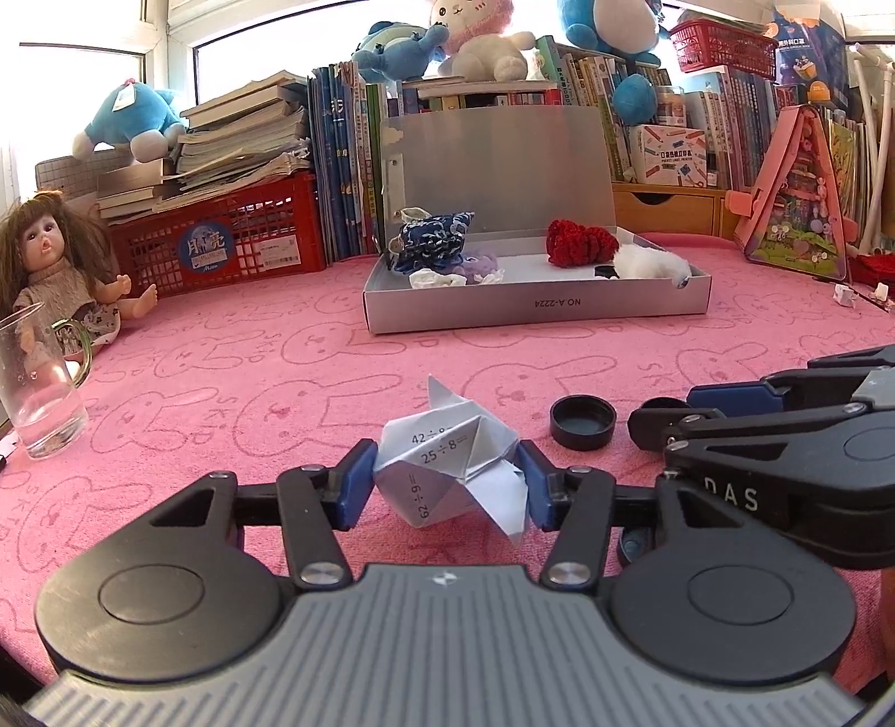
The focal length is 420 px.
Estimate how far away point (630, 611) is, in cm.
4.8
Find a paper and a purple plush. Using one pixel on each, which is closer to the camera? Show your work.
Paper: at (442, 463), depth ≈ 13.0 cm
Purple plush: at (474, 266), depth ≈ 37.8 cm
Compare the depths: 13.0 < 37.8
Answer: paper
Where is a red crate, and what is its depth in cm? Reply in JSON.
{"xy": [250, 233], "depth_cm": 53.9}
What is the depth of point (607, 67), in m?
0.520
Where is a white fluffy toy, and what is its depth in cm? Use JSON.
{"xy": [635, 261], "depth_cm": 32.1}
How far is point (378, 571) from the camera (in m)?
0.060
